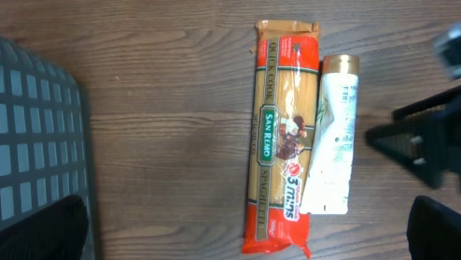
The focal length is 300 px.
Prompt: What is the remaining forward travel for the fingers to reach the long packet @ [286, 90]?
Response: 30.1 cm.

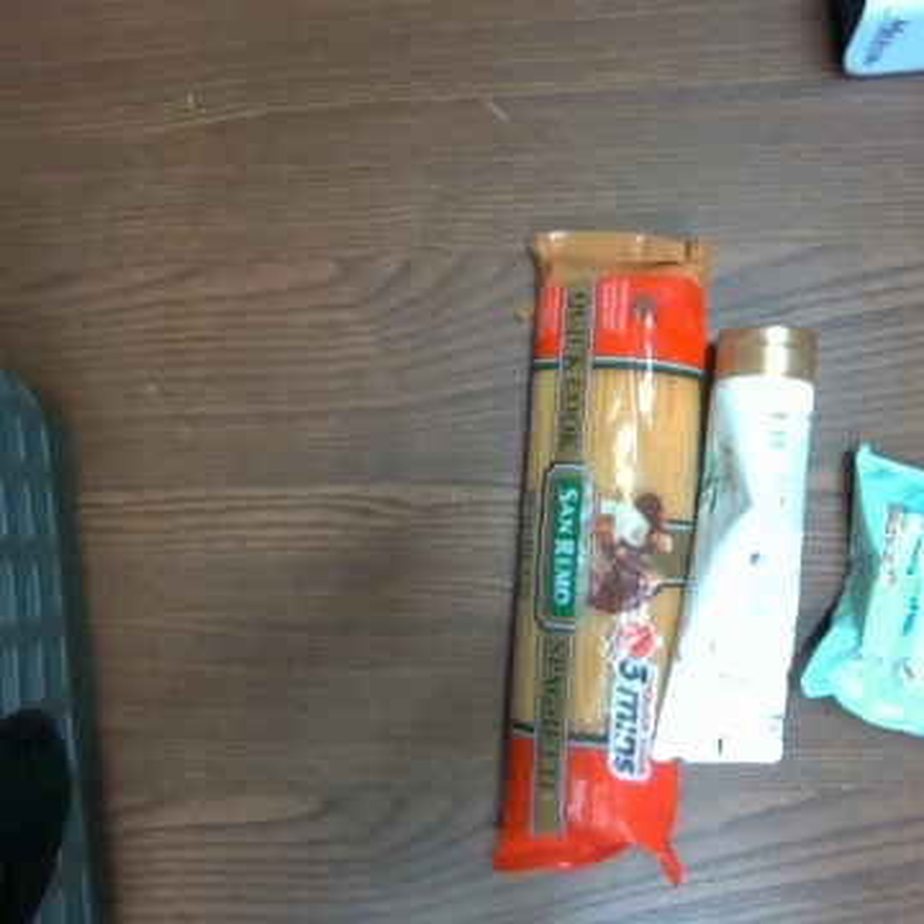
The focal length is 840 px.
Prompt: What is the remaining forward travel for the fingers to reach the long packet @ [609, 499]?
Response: 28.3 cm.

